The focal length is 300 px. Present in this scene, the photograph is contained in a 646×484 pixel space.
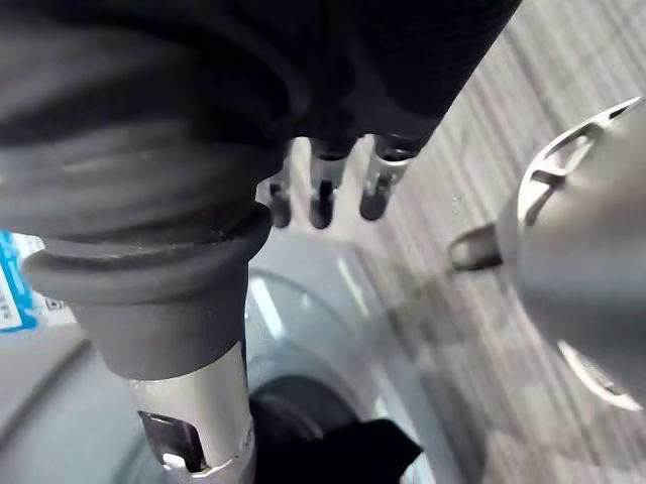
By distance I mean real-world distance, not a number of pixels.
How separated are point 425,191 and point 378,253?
146 millimetres

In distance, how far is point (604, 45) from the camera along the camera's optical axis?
1.498 feet

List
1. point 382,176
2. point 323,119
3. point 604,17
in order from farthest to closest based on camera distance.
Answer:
point 604,17, point 382,176, point 323,119

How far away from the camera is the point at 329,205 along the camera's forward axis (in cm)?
18.8

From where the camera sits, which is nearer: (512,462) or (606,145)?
(606,145)

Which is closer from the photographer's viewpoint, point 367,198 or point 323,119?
point 323,119

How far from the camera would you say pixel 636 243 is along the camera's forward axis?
5.16 inches

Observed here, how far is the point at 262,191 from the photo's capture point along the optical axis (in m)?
0.143

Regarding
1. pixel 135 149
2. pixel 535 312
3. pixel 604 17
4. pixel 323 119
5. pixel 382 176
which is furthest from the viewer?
pixel 604 17

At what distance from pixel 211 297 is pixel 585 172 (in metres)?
0.231

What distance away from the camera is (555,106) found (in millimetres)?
485

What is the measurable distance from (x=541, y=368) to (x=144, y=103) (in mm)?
652

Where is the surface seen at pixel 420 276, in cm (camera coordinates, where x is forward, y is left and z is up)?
(57.6, -20.0, -4.0)

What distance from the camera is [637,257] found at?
0.130 m

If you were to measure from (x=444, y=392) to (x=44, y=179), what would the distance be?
65.5cm

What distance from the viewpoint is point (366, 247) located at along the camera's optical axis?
2.009ft

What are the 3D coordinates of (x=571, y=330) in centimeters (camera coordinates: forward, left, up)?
(17.4, -14.8, -4.3)

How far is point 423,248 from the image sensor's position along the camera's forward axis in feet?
1.873

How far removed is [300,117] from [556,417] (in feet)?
2.198

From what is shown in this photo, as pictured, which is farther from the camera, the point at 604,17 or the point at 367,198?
the point at 604,17

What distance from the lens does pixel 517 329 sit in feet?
1.701

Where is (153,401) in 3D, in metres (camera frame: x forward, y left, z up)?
(0.062, 0.033, -0.030)

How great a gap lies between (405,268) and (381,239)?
2.89 inches
